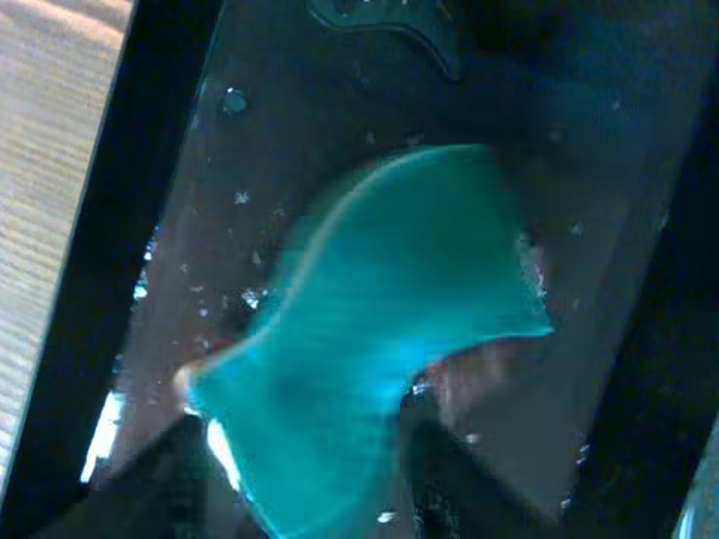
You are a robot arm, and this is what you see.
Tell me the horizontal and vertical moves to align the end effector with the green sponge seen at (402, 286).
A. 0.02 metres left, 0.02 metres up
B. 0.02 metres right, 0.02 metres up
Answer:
B. 0.02 metres right, 0.02 metres up
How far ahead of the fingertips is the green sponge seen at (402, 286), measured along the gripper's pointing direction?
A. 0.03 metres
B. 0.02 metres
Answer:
A. 0.03 metres
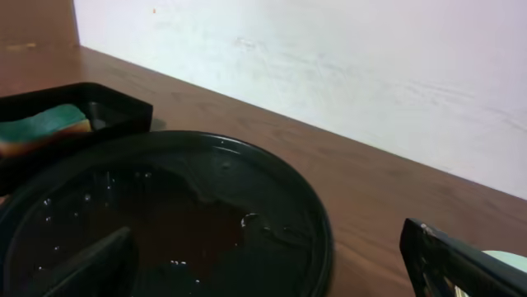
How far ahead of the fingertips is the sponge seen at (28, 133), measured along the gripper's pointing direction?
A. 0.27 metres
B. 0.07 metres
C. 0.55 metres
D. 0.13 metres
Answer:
A. 0.27 metres
